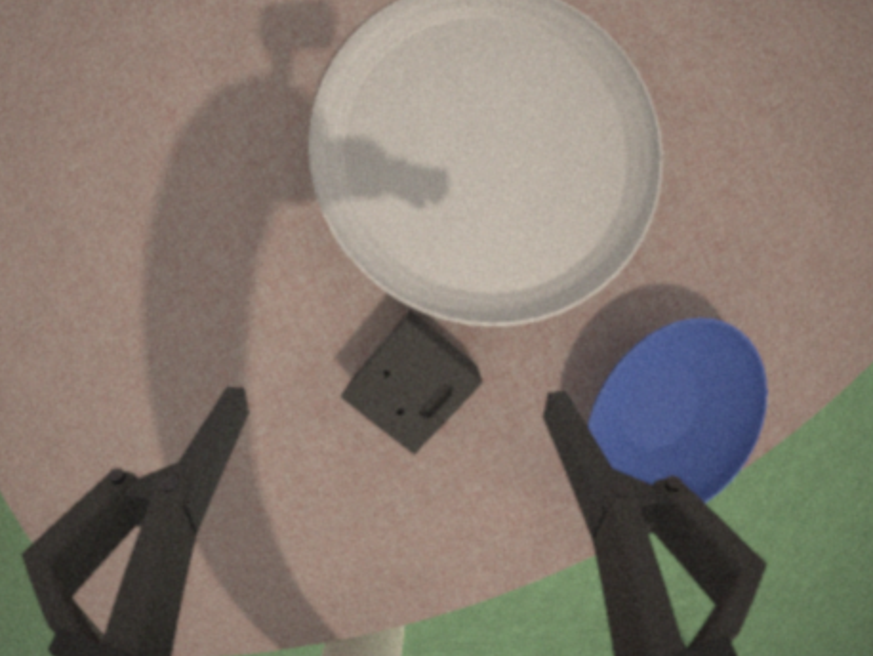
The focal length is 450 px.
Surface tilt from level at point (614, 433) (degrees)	34 deg
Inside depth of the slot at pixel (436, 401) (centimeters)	0.6 cm
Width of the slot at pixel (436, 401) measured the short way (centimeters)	1.0 cm
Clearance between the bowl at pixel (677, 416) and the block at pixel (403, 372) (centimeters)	7.6 cm
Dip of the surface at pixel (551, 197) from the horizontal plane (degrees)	0 deg
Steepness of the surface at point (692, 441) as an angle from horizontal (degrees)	32 deg
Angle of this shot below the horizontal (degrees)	79 deg
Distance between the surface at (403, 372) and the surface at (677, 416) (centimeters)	22.5 cm
